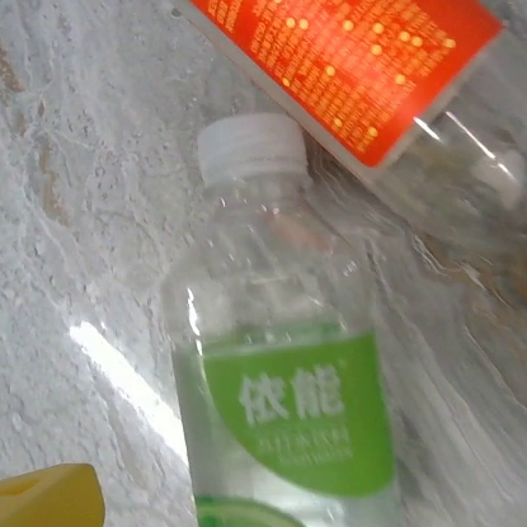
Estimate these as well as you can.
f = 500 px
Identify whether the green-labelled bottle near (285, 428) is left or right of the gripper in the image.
left
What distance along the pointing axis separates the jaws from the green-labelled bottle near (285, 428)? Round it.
about 0.03 m
